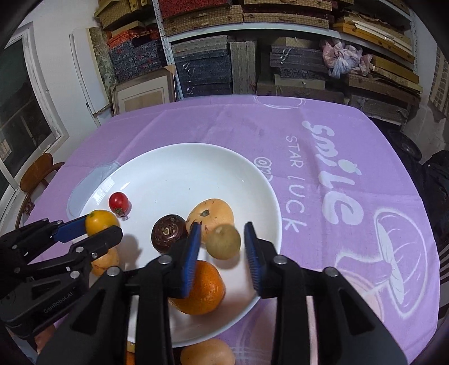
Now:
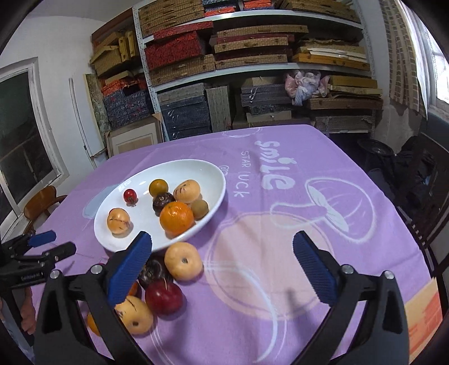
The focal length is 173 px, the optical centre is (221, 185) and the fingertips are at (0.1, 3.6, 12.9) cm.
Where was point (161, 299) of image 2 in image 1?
out of view
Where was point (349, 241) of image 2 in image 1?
[399, 316]
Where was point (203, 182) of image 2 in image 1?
[235, 196]
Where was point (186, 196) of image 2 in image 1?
[209, 238]
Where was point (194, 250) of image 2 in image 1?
[228, 350]
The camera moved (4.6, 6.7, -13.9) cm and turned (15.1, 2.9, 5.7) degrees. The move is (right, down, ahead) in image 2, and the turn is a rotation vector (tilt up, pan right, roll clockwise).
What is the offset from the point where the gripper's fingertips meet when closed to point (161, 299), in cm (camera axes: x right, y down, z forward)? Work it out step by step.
Match in image 1: out of view, so can't triangulate
Estimated depth ≈ 13.1 cm
Right of the camera ≈ -5.8 cm
Down from the camera ≈ 10.9 cm
From the fingertips = (right, down, depth) - fingertips = (-5.8, 10.9, 13.1) - (0.1, 3.6, 12.9) = (-5.9, 7.3, 0.2) cm
Would closing now pinch that exact spot? no
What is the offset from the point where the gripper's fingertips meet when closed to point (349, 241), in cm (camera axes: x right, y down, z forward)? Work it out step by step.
Match in image 1: (399, 316)
Lens distortion: too large to triangulate
Estimated depth ≈ 17.3 cm
Right of the camera ≈ 16.8 cm
Down from the camera ≈ 7.4 cm
From the fingertips = (right, down, depth) - fingertips = (16.8, 7.4, 17.3) - (0.1, 3.6, 12.9) = (16.7, 3.8, 4.4) cm
Would closing now pinch that exact spot? no
